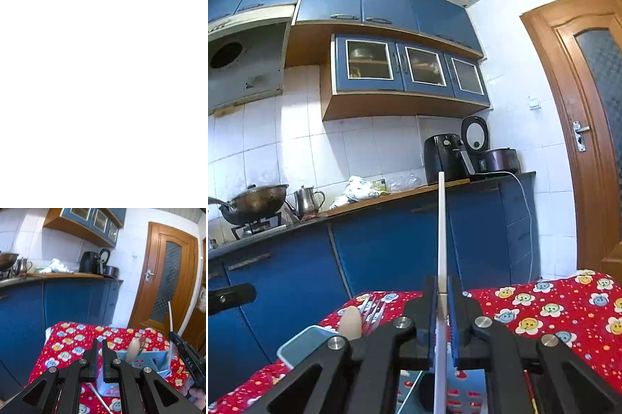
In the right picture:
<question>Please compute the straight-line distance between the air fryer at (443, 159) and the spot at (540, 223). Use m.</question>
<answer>It's about 0.800 m.</answer>
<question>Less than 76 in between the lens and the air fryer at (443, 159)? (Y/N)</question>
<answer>Y</answer>
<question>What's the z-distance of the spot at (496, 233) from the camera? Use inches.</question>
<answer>Its depth is about 41.4 in.</answer>
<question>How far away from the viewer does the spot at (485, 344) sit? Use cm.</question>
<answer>Close to 6.5 cm.</answer>
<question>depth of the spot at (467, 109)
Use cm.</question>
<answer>Somewhere near 142.6 cm.</answer>
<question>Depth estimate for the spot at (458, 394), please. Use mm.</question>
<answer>I'd say 127 mm.</answer>
